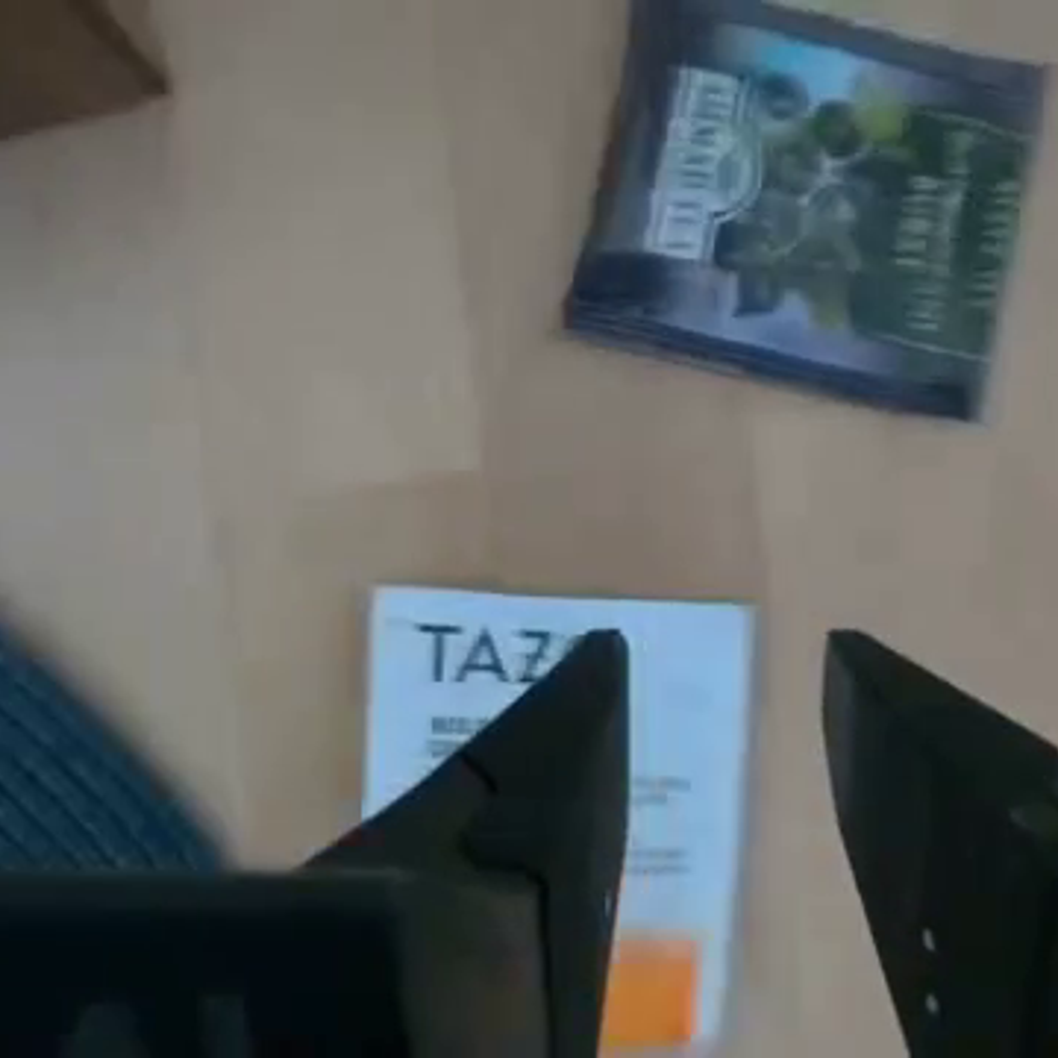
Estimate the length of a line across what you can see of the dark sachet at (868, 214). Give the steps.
Physical span ≈ 7.6 cm
Edge pixels: (607, 157), (1015, 246)
Apparent span = √((1015 - 607)² + (246 - 157)²) = 418 px
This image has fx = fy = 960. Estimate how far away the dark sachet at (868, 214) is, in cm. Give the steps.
Distance from the camera = focal length × physical span / apparent span = 960 × 7.6 / 418 = 17.5 cm
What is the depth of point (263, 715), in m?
0.166
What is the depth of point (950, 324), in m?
0.173
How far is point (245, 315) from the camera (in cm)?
16.3
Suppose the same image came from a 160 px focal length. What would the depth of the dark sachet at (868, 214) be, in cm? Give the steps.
Distance from the camera = focal length × physical span / apparent span = 160 × 7.6 / 418 = 2.9 cm
